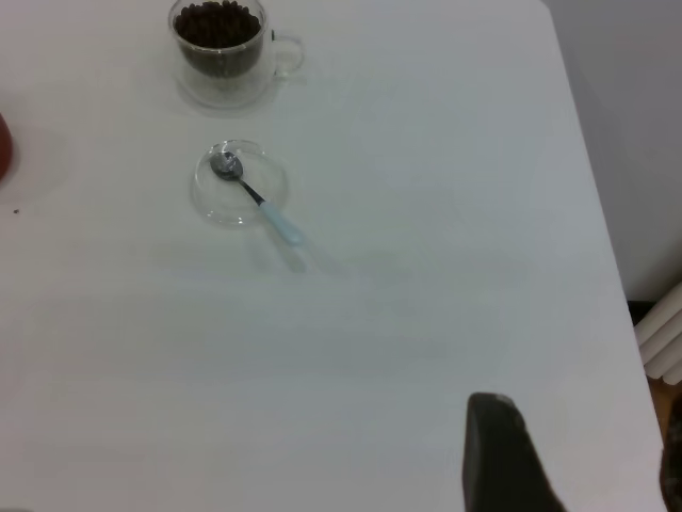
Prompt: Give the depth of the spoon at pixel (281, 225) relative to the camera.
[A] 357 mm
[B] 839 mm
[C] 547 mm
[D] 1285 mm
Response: C

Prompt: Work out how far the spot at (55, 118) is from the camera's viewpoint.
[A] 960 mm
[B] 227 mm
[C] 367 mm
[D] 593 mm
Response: D

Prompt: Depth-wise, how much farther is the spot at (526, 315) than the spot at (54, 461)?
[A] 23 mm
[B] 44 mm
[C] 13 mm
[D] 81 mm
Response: D

